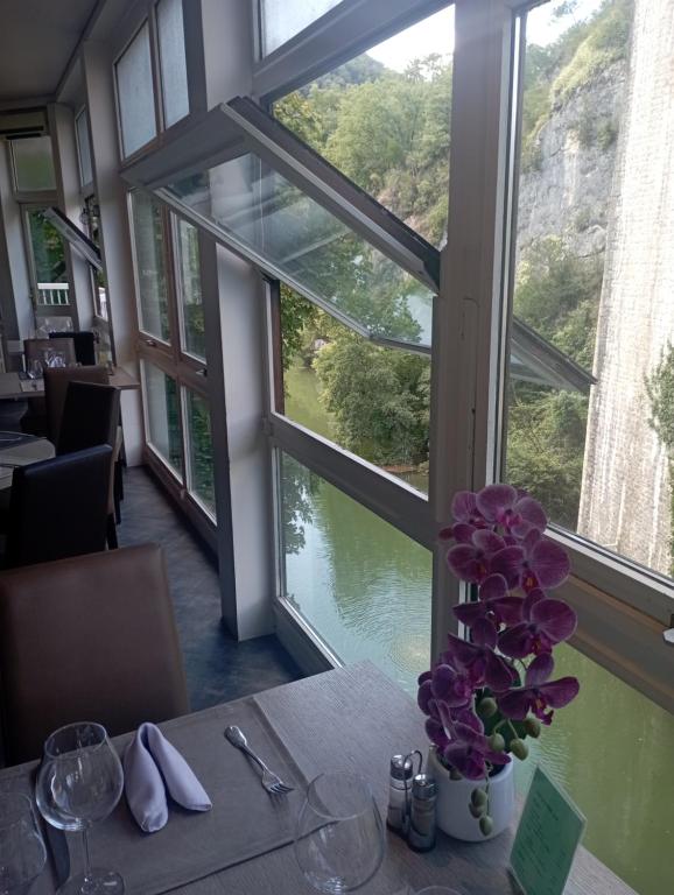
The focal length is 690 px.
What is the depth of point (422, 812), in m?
0.940
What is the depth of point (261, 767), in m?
1.110
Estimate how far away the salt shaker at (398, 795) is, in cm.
97.4
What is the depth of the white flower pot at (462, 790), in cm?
94.8
